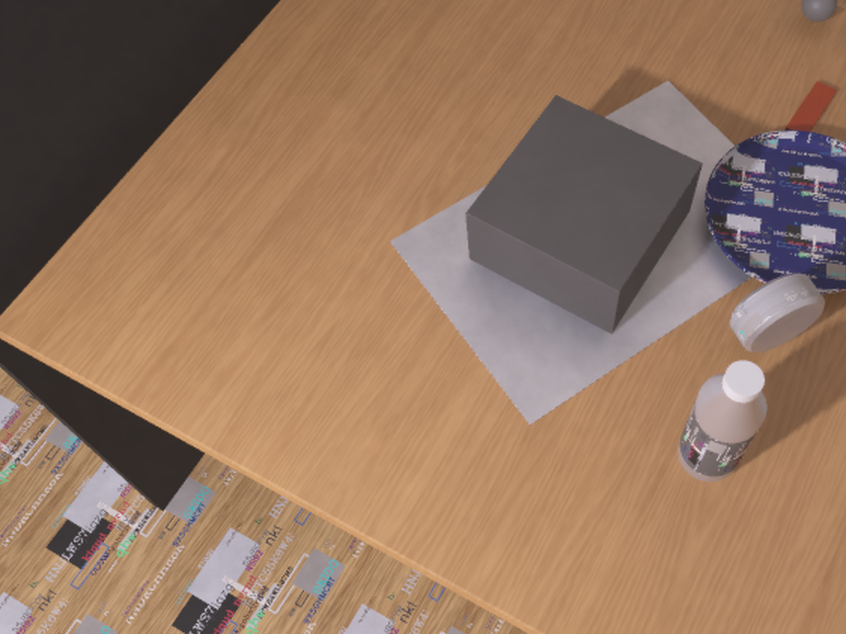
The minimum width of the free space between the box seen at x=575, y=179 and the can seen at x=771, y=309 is 9.3 centimetres.
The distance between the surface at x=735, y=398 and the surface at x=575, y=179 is 29.0 centimetres.
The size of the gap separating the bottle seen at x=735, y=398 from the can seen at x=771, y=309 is 7.0 centimetres.
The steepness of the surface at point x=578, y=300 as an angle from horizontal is 90°.
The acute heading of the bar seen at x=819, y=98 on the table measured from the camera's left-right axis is 54°.
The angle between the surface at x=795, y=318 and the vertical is 0°.
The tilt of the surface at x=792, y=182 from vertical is 90°.
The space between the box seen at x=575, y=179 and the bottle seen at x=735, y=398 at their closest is 11.8 centimetres.
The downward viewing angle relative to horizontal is 62°.
